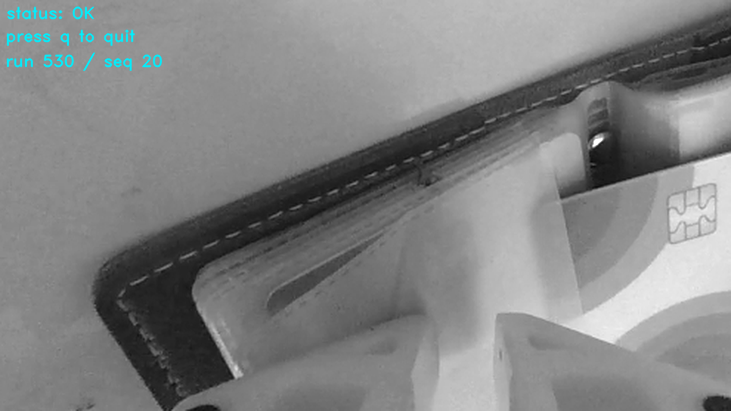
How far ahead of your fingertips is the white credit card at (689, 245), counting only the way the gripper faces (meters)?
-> 0.014 meters
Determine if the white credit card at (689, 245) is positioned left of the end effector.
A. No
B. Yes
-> A
